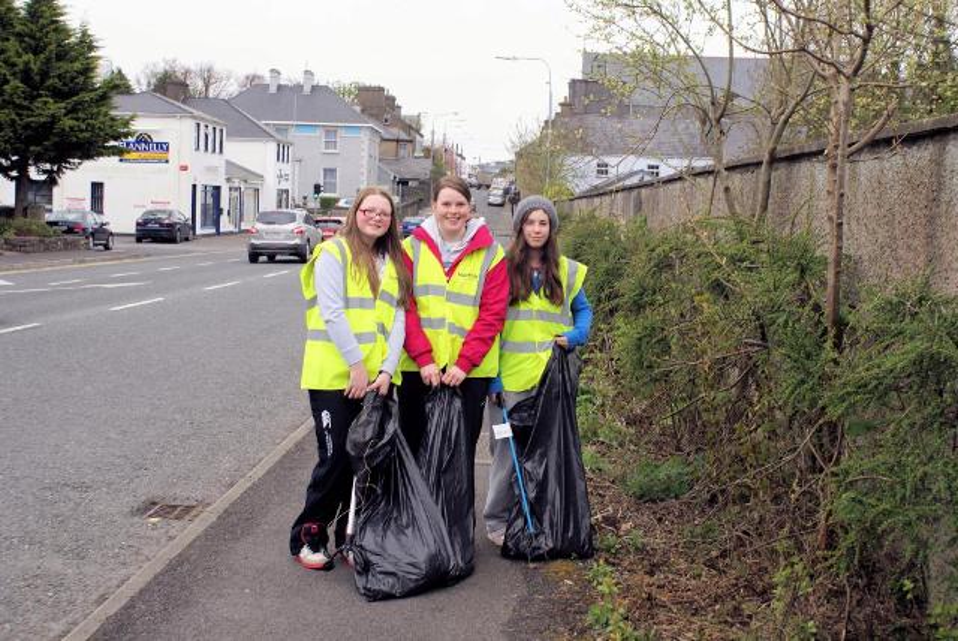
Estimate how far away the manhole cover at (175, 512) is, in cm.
621.9
